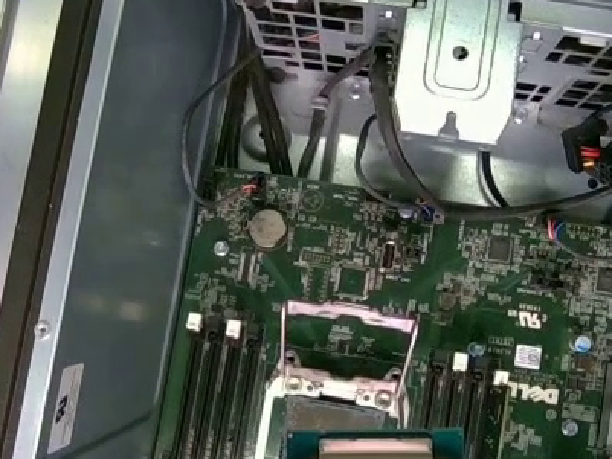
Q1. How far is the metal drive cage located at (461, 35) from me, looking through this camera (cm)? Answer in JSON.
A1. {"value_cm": 24.7}

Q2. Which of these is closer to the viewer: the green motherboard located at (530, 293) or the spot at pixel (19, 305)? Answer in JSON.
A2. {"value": "spot at pixel (19, 305)"}

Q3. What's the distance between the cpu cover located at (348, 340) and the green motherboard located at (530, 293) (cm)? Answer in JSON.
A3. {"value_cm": 9.9}

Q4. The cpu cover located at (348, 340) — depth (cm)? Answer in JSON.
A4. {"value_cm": 31.5}

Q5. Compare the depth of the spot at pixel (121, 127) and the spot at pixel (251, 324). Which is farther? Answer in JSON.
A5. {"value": "spot at pixel (251, 324)"}

